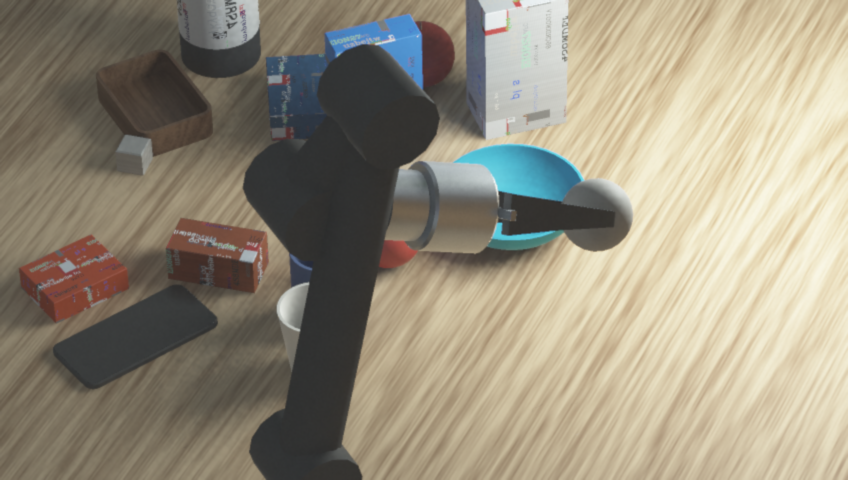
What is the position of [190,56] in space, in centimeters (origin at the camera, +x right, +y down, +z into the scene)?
(-25.4, -20.0, 363.0)

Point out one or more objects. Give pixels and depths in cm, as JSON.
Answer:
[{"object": "phone", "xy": [135, 336], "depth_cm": 331.2}]

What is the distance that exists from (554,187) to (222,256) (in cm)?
36.4

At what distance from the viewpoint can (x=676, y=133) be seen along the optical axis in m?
3.55

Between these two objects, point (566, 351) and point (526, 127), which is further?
point (526, 127)

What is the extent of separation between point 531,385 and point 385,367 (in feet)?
0.48

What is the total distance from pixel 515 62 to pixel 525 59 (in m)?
0.01

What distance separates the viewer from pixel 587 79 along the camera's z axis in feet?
11.88

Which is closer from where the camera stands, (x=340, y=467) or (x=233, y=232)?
(x=340, y=467)

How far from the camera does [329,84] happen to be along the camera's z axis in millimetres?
2800

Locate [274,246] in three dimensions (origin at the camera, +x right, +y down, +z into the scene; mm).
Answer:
(-154, 7, 3423)

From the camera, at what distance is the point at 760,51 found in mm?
3654

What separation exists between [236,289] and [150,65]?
1.199 ft

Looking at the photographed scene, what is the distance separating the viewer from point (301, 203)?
2834 mm

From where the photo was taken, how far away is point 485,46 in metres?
3.46

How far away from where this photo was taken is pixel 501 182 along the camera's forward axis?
3478mm

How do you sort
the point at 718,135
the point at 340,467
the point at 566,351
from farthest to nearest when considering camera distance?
the point at 718,135 → the point at 566,351 → the point at 340,467

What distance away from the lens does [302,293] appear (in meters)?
3.25
